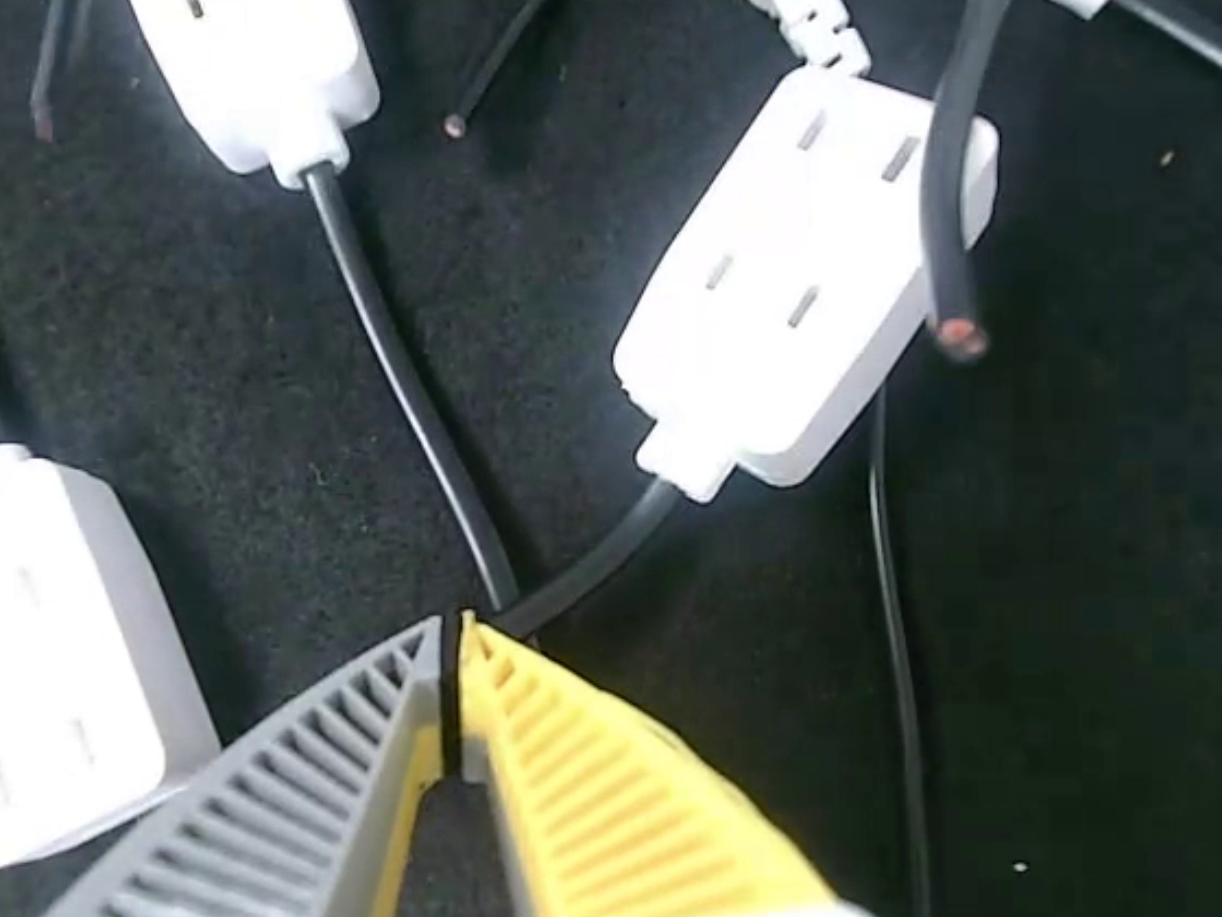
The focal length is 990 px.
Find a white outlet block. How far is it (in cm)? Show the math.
Position in the image: (782, 306)
Edges: (668, 480), (916, 99)
Size in pixels = sqrt((916 - 668)**2 + (480 - 99)**2) = 455 px
Real size ~ 5.5 cm
Distance from the camera = focal length * real size / size in pixels = 990 * 5.5 / 455 = 12.0 cm
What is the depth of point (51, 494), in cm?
13.3
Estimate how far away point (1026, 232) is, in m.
0.144
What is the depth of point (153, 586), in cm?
14.3
